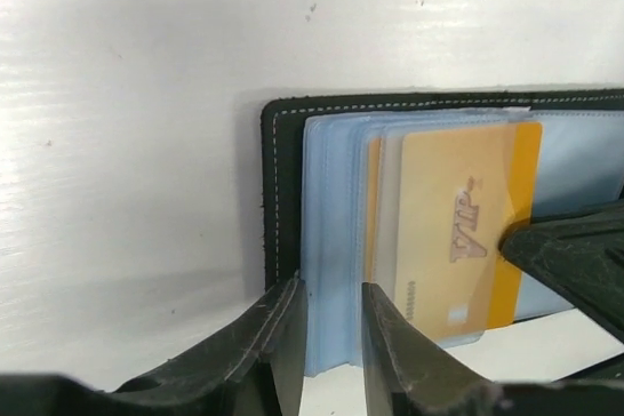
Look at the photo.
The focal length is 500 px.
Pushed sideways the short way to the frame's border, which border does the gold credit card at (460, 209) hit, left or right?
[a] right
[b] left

[a]

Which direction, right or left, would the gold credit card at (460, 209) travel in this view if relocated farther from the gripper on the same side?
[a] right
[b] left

[a]

